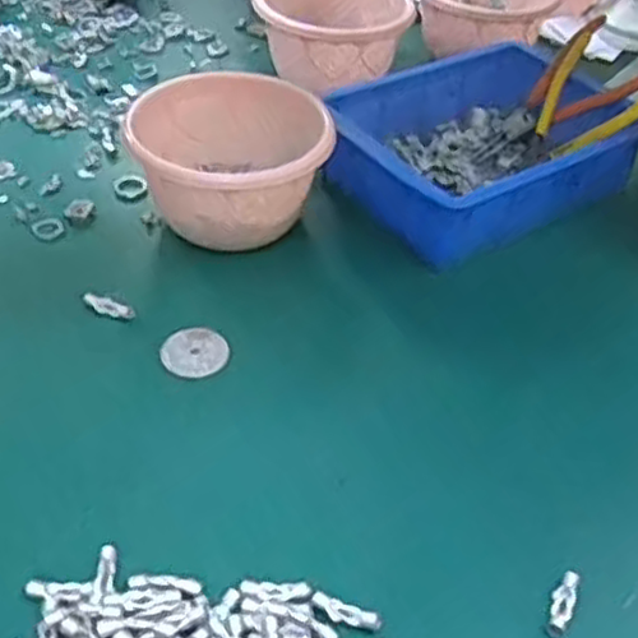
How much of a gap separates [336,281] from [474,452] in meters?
0.174

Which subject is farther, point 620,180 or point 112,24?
point 112,24

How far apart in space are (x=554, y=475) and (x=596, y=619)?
3.76 inches

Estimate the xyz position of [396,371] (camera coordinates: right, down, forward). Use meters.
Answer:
(0.053, 0.035, 0.594)

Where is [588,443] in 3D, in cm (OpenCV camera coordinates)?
(17.0, 7.8, 54.4)

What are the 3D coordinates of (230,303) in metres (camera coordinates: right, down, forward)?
(-0.063, -0.012, 0.624)

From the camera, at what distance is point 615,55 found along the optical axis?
948 millimetres

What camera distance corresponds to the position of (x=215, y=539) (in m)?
0.482

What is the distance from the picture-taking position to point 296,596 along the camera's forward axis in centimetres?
44.9

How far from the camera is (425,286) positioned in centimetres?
64.4

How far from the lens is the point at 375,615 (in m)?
0.444

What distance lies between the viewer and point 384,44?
793mm

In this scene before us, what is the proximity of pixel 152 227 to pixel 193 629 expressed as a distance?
339 millimetres

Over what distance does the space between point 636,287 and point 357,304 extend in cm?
20.8

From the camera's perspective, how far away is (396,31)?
78.9 cm

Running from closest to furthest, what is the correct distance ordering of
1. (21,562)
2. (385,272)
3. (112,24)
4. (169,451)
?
(21,562) < (169,451) < (385,272) < (112,24)

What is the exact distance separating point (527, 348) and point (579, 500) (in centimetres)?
12.1

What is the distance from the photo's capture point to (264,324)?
2.010 ft

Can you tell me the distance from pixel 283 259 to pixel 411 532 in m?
0.246

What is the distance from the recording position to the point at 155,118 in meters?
0.668

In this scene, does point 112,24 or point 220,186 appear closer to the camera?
point 220,186

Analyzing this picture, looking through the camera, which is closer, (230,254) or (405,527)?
(405,527)

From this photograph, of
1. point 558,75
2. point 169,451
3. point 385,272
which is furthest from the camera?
point 558,75
